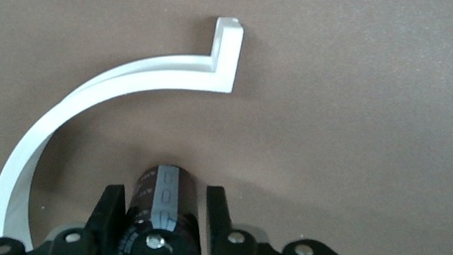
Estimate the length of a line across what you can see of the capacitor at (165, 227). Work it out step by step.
True span ~ 2.5 cm
Opposite edges: (127, 227), (197, 227)
Span in the image = 197 - 127 = 70 px
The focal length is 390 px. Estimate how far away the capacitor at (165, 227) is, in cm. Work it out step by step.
Distance = focal length * true span / span in the image = 390 * 2.5 / 70 = 13.9 cm
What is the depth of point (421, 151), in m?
0.175
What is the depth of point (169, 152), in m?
0.174
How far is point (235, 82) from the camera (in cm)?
16.8
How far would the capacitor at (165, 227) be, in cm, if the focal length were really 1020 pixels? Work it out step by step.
Distance = focal length * true span / span in the image = 1020 * 2.5 / 70 = 36.4 cm
